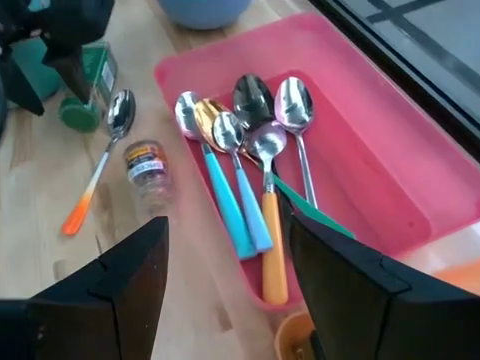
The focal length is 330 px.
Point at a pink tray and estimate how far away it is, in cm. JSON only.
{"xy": [403, 189], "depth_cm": 29.8}
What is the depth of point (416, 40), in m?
1.592
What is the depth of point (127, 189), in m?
0.330
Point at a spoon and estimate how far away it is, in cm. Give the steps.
Location: (121, 114)
Opposite edges: (73, 234), (130, 90)
Span in the image = sqrt((130 - 73)**2 + (234 - 90)**2) = 155 px
True span ~ 16.7 cm
Distance = focal length * true span / span in the image = 330 * 16.7 / 155 = 35.6 cm
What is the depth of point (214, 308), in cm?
26.3
